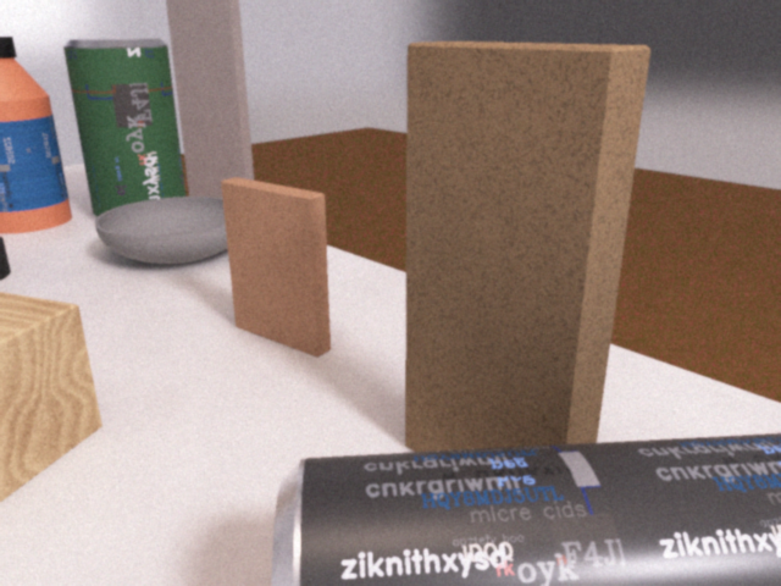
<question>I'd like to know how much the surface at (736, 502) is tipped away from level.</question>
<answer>About 19°.</answer>
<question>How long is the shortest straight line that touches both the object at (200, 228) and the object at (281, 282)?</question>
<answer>About 7.4 centimetres.</answer>
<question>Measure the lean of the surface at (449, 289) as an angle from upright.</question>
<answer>About 0°.</answer>
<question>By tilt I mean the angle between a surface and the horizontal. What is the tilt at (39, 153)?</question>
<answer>About 90°.</answer>
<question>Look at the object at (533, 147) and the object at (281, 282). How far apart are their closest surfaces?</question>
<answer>About 7.0 centimetres.</answer>
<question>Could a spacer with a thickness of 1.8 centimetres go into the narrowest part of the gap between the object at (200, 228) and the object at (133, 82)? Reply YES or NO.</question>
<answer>YES.</answer>
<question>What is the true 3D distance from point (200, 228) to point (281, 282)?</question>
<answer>About 17.8 centimetres.</answer>
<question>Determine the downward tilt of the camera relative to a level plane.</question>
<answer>About 22°.</answer>
